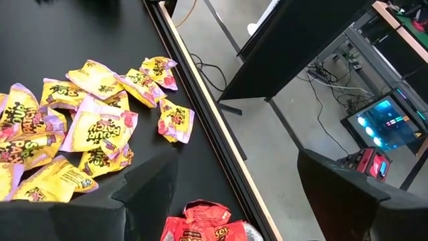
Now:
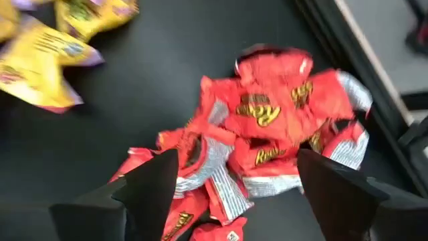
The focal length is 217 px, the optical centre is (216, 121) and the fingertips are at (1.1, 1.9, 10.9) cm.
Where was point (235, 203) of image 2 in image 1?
out of view
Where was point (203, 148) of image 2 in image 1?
out of view
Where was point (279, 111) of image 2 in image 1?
out of view
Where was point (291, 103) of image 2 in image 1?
[214, 240]
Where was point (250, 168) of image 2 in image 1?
out of view
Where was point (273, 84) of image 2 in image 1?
[205, 226]
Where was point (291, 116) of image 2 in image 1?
out of view
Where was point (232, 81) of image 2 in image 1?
[180, 219]
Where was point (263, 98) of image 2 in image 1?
[197, 235]
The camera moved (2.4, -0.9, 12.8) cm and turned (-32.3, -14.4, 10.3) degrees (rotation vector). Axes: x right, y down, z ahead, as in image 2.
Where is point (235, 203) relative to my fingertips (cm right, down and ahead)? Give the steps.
Same point in image 1: out of view, so can't triangulate
Depth by eye: about 17.0 cm
Right of the camera = (x - centre x) * depth / focal length = (235 - 216) * 17.0 / 217 = 1.5 cm
Down from the camera = (y - centre y) * depth / focal length = (203 - 121) * 17.0 / 217 = 6.4 cm
Offset = (right, down, depth) - fingertips = (1.5, 6.4, 17.0) - (1.1, 1.9, 10.9) = (0.4, 4.5, 6.1) cm
Between the fingers? no
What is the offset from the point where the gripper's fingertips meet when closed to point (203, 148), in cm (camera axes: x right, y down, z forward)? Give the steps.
Same point in image 1: out of view, so can't triangulate
Depth by eye: about 14.8 cm
Right of the camera = (x - centre x) * depth / focal length = (203 - 216) * 14.8 / 217 = -0.9 cm
Down from the camera = (y - centre y) * depth / focal length = (148 - 121) * 14.8 / 217 = 1.8 cm
Offset = (right, down, depth) - fingertips = (-0.9, 1.8, 14.8) - (1.1, 1.9, 10.9) = (-2.0, -0.1, 3.9) cm
Between the fingers? no
